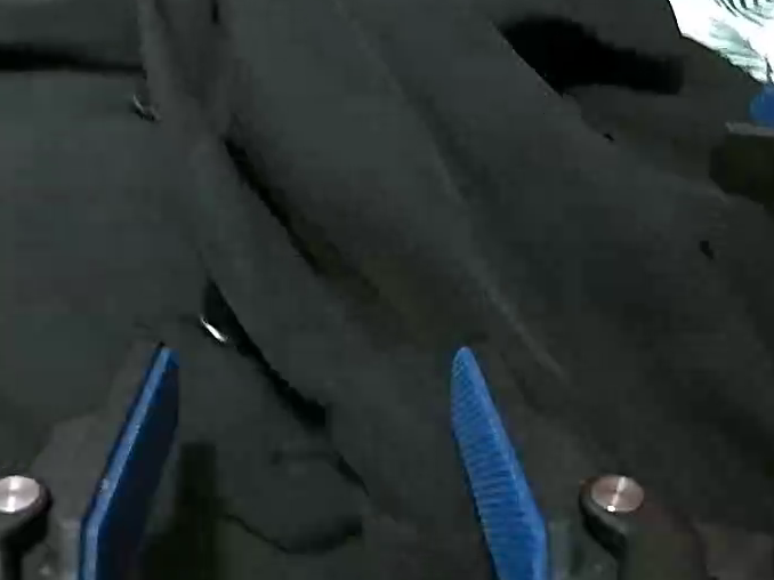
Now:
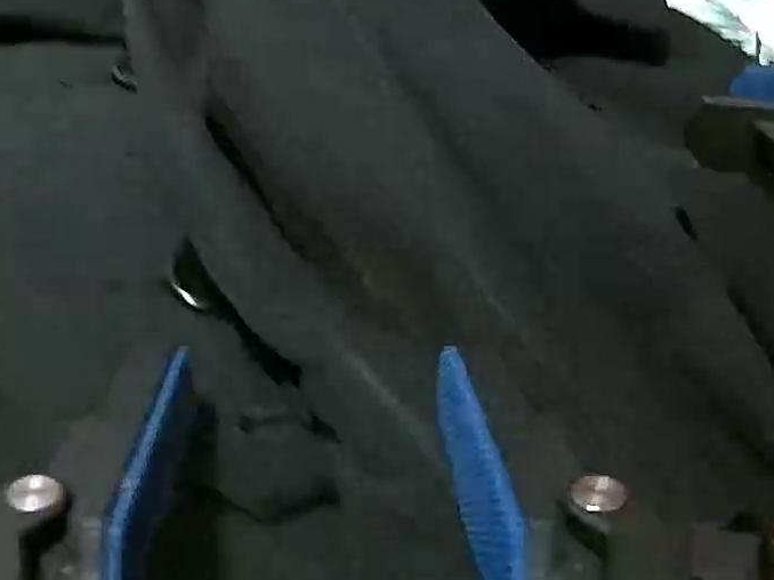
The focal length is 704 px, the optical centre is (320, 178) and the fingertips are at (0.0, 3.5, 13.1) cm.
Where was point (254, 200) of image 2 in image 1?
[279, 239]
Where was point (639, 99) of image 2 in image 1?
[649, 128]
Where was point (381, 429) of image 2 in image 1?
[397, 448]
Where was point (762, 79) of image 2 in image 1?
out of view
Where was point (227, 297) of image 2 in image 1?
[253, 338]
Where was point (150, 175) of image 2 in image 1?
[171, 210]
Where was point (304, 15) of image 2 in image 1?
[327, 52]
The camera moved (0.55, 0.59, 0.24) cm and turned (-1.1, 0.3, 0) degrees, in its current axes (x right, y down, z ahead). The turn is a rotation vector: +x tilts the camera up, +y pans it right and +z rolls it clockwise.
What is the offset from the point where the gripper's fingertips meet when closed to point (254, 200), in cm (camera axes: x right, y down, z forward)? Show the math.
Same point in image 1: (279, 239)
Lens distortion: small
Corrected for the turn = (279, 239) rotated by (1.1, -0.3, 0) degrees = (275, 225)
Disparity in y = 225 - 200 = 25 px
Pixels from centre = 225 - 178 = 47 px
Depth = (focal length * move down - pixels from centre * move ahead) / disparity = (704 * 0.59 - 47 * 0.24) / 25 = (415.36 - 11.28) / 25 = 404.08 / 25 = 16.2 cm
Right of the camera = (x - centre x) * depth / focal length = (254 - 320) * 16.2 / 704 = -1.5 cm
Down from the camera = (y - centre y) * depth / focal length = (200 - 178) * 16.2 / 704 = 0.5 cm
Offset = (right, down, depth) - fingertips = (-1.5, 0.5, 16.2) - (0.0, 3.5, 13.1) = (-1.5, -3.0, 3.1) cm
Would the fingertips close on that exact spot? no
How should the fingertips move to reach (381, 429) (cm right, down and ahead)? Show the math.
Same point in image 1: (397, 448)
Lens distortion: too large to triangulate
Estimated depth: about 13.0 cm
Right of the camera: about 1.2 cm
Down from the camera: about 4.9 cm
Offset = (right, down, depth) - fingertips = (1.2, 4.9, 13.0) - (0.0, 3.5, 13.1) = (1.2, 1.4, -0.1) cm
Would the fingertips close on that exact spot? maybe
